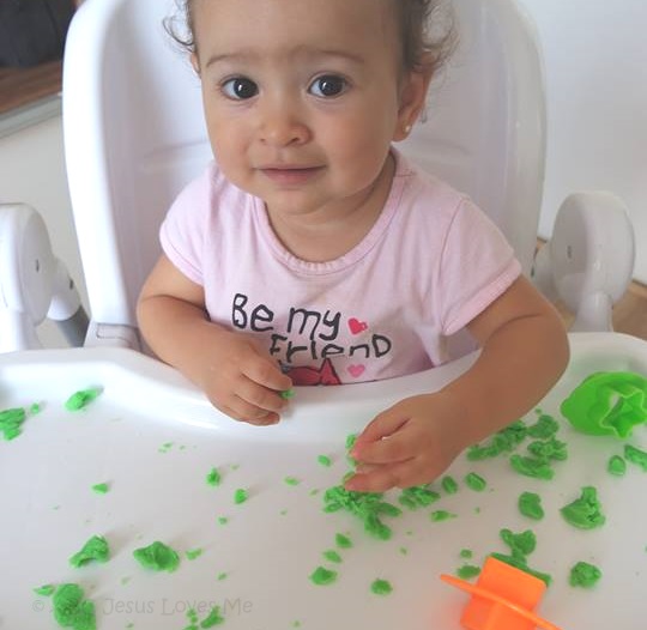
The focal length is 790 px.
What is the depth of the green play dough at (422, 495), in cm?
50.5
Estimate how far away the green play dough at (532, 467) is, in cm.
52.3
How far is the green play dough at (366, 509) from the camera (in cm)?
50.0
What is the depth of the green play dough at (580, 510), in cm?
49.1
